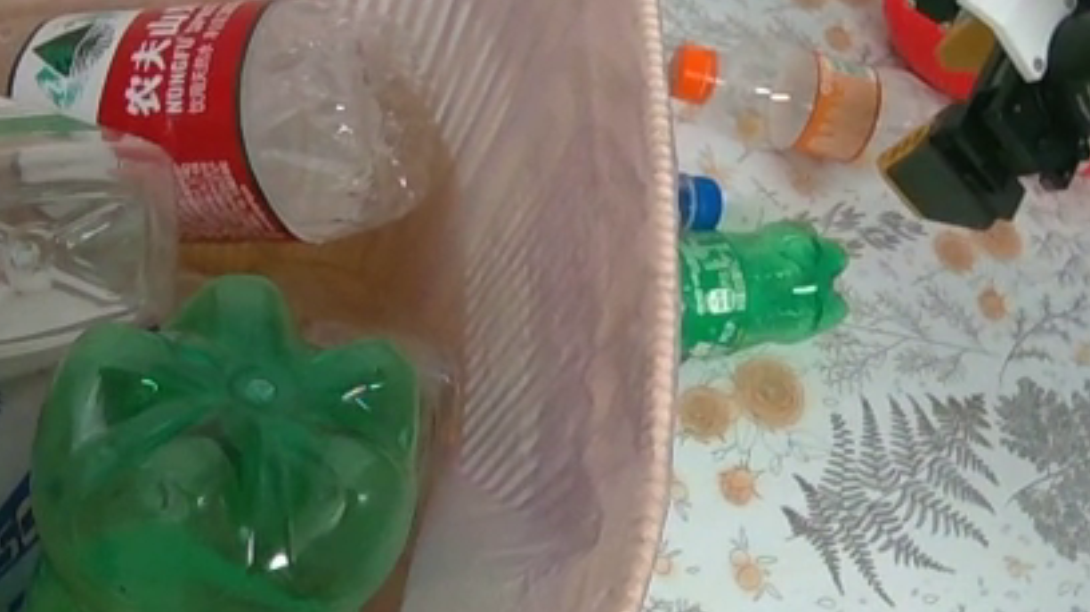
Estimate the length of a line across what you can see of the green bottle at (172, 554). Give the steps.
True size ≈ 5.1 cm
Opposite edges: (44, 543), (387, 574)
Apparent size = √((387 - 44)² + (574 - 543)²) = 344 px
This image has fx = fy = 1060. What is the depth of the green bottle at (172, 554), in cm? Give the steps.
Distance = focal length · true size / apparent size = 1060 · 5.1 / 344 = 15.7 cm
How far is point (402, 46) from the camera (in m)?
0.280
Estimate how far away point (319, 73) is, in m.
0.252
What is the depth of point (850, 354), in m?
0.571
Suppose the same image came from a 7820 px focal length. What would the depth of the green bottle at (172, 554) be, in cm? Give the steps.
Distance = focal length · true size / apparent size = 7820 · 5.1 / 344 = 115.9 cm
